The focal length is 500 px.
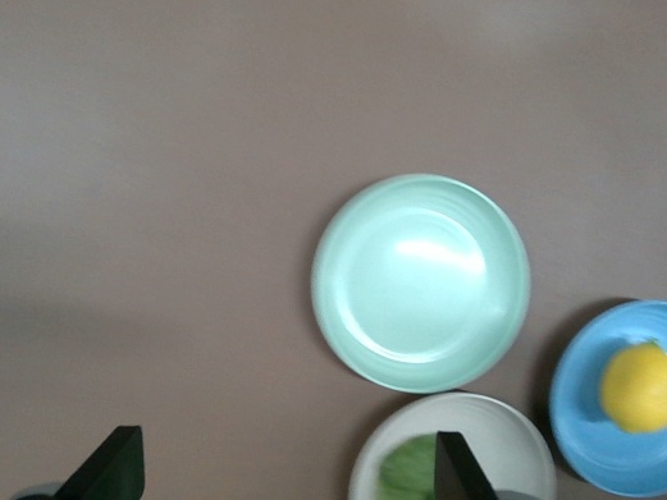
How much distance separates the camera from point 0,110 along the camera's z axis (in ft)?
1.36

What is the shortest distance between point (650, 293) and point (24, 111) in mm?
613

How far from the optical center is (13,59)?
1.362ft

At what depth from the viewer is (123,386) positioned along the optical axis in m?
0.44

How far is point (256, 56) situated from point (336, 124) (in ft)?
0.30

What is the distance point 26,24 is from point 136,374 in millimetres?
314

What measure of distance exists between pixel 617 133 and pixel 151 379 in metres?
0.50

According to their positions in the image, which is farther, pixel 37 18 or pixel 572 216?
pixel 572 216

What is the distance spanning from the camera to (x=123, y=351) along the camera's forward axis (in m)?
0.44

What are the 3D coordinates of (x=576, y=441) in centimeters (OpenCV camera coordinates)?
(23.8, 18.8, 48.1)

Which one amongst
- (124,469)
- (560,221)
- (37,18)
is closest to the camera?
(124,469)

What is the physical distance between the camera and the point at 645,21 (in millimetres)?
492

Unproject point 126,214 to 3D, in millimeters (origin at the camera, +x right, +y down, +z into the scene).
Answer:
(-183, -31, 433)

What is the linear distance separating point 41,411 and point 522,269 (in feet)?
1.49

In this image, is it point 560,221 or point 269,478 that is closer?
point 269,478

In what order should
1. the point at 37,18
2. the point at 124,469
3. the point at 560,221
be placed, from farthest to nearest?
the point at 560,221 > the point at 37,18 > the point at 124,469

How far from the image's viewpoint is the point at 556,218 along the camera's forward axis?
488mm

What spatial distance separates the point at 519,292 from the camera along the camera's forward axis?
1.525ft

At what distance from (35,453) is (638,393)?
21.49 inches

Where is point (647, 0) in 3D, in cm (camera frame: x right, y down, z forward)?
(30.2, -24.1, 49.2)

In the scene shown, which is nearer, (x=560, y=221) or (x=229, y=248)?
(x=229, y=248)

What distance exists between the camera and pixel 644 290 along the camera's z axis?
1.653 feet

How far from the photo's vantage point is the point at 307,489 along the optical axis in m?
0.46
